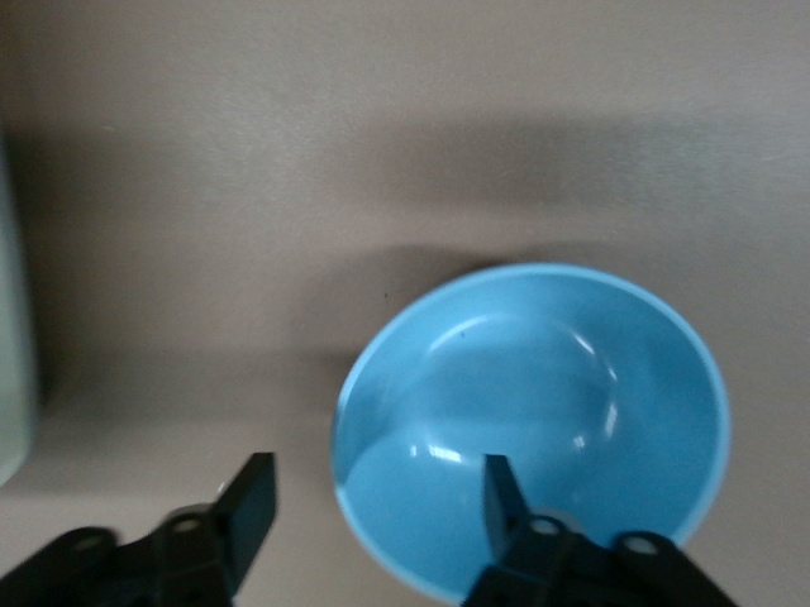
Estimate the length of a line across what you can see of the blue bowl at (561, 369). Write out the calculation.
Real size ≈ 13.9 cm
Edges: (333, 473), (718, 371)
Apparent size = √((718 - 333)² + (473 - 371)²) = 398 px
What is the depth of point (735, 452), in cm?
22.9
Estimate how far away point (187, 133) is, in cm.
18.5
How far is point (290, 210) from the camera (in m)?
0.19
